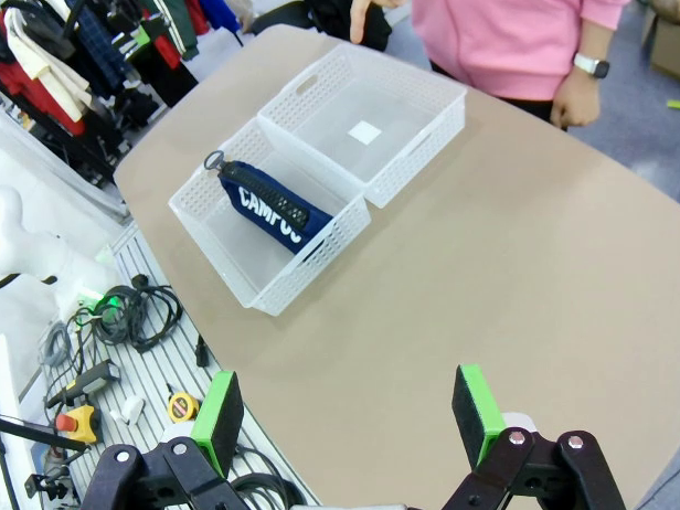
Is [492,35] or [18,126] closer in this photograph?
[492,35]

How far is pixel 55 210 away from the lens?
1.611 m

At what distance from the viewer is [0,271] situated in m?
0.605

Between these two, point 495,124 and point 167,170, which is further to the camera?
point 167,170

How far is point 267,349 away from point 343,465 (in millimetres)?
189

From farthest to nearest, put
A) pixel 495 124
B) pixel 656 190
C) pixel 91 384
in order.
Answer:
1. pixel 91 384
2. pixel 495 124
3. pixel 656 190

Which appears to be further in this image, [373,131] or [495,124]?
[373,131]

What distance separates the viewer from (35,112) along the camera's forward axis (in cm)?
152.2

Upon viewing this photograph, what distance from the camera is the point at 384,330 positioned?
0.488m

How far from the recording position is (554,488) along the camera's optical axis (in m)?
0.084

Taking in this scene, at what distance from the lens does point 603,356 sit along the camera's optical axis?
0.375m

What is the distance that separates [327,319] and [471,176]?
0.928ft

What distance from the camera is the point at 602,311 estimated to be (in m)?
0.397

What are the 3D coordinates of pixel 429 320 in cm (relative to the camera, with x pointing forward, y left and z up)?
(47.3, -10.9, -7.9)

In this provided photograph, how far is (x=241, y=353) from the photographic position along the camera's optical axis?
545mm

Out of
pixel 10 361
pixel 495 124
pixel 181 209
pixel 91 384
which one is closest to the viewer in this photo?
pixel 495 124

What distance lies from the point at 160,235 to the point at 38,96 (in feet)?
4.868

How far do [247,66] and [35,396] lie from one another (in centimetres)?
201.5

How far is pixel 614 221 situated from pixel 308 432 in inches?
18.67

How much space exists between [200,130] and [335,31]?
1.410 m

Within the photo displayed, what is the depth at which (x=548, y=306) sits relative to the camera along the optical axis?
0.426 m

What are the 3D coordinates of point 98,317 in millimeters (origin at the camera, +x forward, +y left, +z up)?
(825, 570, -144)

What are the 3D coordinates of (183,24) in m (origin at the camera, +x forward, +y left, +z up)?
(1.509, 0.701, 1.038)
